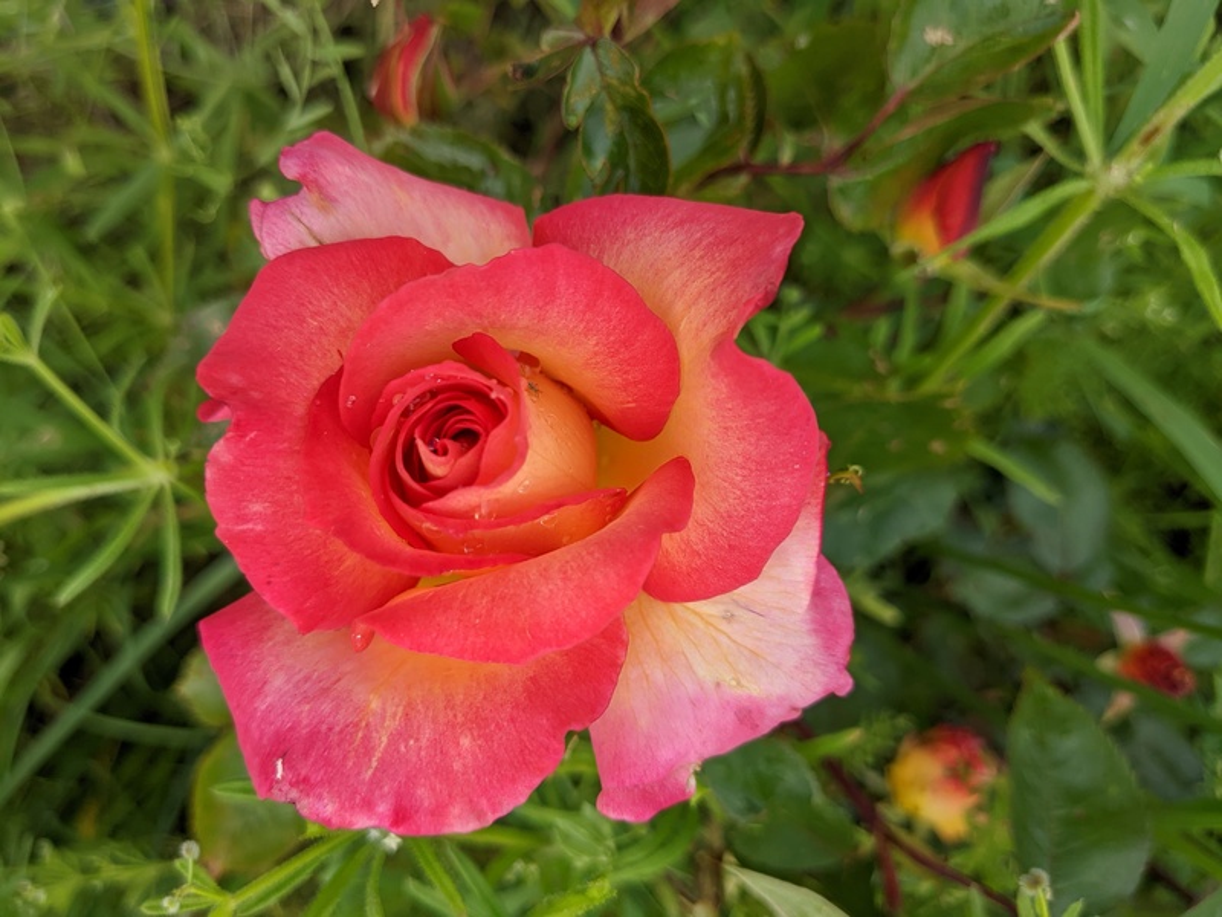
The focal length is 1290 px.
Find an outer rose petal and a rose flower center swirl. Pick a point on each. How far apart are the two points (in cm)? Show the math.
Outer rose petal: at (399, 720), depth: about 17.6 cm
Rose flower center swirl: at (486, 456), depth: about 16.7 cm
Gap in the image plane: about 3.8 cm
Depth gap = 17.6 - 16.7 = 0.9 cm
Total distance = sqrt(gap in the image plane^2 + depth gap^2) = sqrt(3.8^2 + 0.9^2) = 3.9 cm
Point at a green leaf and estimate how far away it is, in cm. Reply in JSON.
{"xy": [462, 162], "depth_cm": 21.7}
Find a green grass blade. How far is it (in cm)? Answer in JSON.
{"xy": [106, 550], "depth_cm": 23.1}
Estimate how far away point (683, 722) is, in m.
0.18
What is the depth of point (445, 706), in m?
0.18
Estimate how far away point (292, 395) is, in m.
0.17
